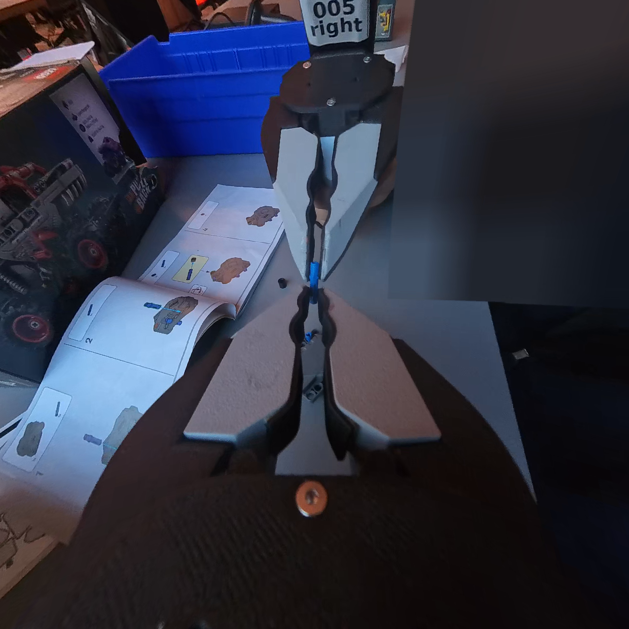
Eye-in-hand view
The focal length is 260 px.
Of the two, the spot at pixel (247,120) and the spot at pixel (526,424), the farther is the spot at pixel (247,120).
Looking through the camera, the spot at pixel (152,260) is about 12 in away.
From the viewpoint of this photo, the spot at pixel (37,216) is 8 in away.
Along the camera's viewing axis, the spot at pixel (116,434) is 7 in out.
In camera coordinates, the spot at pixel (615,446) has a depth of 6 in.
From the spot at pixel (152,260) to the spot at pixel (247,120) it is 9 in.
From where the picture was taken, the spot at pixel (3,544) is about 7 in away.
The actual distance between the spot at pixel (615,446) and the spot at pixel (116,434) is close to 13 in.
